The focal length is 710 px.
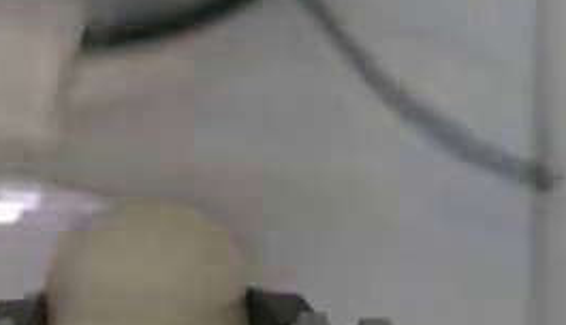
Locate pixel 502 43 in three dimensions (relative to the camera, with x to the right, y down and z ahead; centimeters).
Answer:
(15.4, -8.6, 55.2)

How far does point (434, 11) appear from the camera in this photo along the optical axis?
538mm

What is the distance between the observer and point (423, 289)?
497 millimetres

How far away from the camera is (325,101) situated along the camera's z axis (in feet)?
1.630

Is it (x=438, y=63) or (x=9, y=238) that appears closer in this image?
(x=9, y=238)

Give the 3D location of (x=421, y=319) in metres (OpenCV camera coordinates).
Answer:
(0.087, 0.103, 0.493)

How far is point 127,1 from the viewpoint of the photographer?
0.743 feet

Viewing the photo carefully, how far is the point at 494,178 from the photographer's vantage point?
53.0 centimetres

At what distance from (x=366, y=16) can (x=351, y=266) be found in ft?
0.573

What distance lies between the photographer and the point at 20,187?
41.1 cm

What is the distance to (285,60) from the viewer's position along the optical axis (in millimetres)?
491

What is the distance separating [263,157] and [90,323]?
0.259 meters

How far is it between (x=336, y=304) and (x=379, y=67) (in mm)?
166

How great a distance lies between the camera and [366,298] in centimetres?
48.2

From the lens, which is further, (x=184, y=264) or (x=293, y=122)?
(x=293, y=122)

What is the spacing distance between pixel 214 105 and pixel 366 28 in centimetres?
12.6

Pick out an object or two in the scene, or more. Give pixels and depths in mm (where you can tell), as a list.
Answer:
- black cable [415, 105]
- baozi [148, 281]: 235 mm

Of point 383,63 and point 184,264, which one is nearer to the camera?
point 184,264
